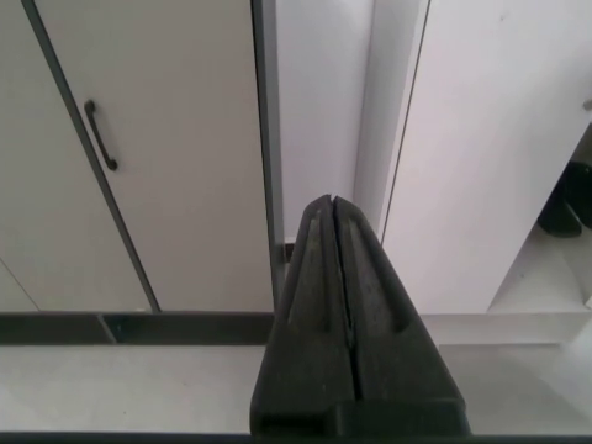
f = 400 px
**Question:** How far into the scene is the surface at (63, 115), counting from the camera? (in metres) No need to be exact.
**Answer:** 0.50 m

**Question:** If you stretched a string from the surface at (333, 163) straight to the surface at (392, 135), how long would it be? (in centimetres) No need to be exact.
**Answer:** 33 cm

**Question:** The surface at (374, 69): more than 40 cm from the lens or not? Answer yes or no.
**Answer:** yes

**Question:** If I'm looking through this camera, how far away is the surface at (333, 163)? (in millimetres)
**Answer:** 845 mm

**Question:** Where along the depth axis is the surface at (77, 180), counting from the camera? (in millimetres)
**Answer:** 562 mm

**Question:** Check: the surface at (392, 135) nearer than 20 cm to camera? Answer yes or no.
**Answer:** no

